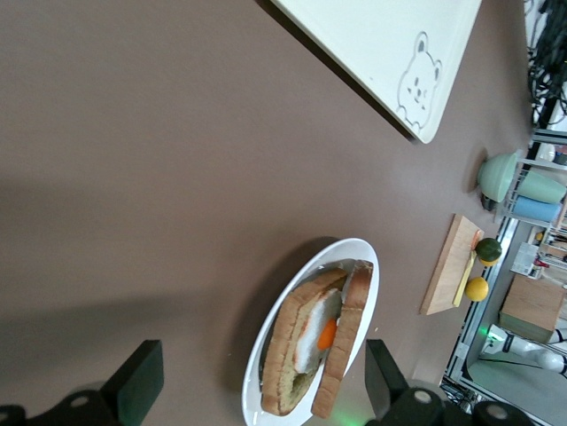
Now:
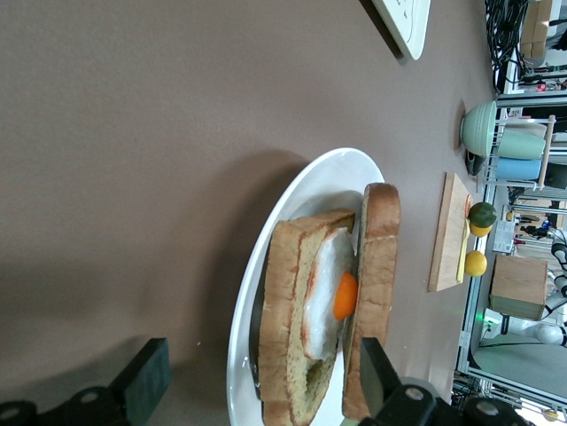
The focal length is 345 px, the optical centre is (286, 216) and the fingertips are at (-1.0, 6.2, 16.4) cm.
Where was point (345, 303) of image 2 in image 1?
[326, 340]
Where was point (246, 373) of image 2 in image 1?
[256, 375]
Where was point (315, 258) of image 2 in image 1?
[309, 313]
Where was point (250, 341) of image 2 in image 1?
[261, 356]
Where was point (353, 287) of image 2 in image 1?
[333, 331]
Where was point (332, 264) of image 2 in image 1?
[321, 316]
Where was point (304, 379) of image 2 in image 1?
[291, 384]
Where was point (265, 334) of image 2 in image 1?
[270, 356]
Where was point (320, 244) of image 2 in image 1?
[314, 304]
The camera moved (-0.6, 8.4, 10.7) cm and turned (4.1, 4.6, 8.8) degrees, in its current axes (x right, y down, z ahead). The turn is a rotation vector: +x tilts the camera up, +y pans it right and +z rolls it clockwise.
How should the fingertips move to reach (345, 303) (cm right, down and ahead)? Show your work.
Match in image 1: (326, 340)
Lens distortion: small
Corrected for the turn = (326, 340) rotated by (-4.1, -4.6, -8.8) degrees = (320, 362)
Shift in y = 362 - 303 = 59 px
Pixels from centre = 362 - 216 = 146 px
Depth = (focal length × move down - pixels from centre × move ahead) / shift = (345 × 8.4 - 146 × 10.7) / 59 = (2898 - 1562.2) / 59 = 1335.8 / 59 = 22.6 cm
Right of the camera = (x - centre x) × depth / focal length = (345 - 286) × 22.6 / 345 = 3.9 cm
Down from the camera = (y - centre y) × depth / focal length = (303 - 216) × 22.6 / 345 = 5.7 cm
Offset = (right, down, depth) - fingertips = (3.9, 5.7, 22.6) - (-1.0, 6.2, 16.4) = (4.9, -0.5, 6.2) cm
Would the fingertips close on that exact spot? no
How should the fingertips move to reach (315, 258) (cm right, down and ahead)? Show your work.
Match in image 1: (309, 313)
Lens distortion: small
Corrected for the turn = (309, 313) rotated by (-4.1, -4.6, -8.8) degrees = (298, 337)
Shift in y = 337 - 258 = 79 px
Pixels from centre = 337 - 216 = 121 px
Depth = (focal length × move down - pixels from centre × move ahead) / shift = (345 × 8.4 - 121 × 10.7) / 79 = (2898 - 1294.7) / 79 = 1603.3 / 79 = 20.3 cm
Right of the camera = (x - centre x) × depth / focal length = (315 - 286) × 20.3 / 345 = 1.7 cm
Down from the camera = (y - centre y) × depth / focal length = (258 - 216) × 20.3 / 345 = 2.5 cm
Offset = (right, down, depth) - fingertips = (1.7, 2.5, 20.3) - (-1.0, 6.2, 16.4) = (2.7, -3.7, 3.9) cm
Would the fingertips close on that exact spot? no
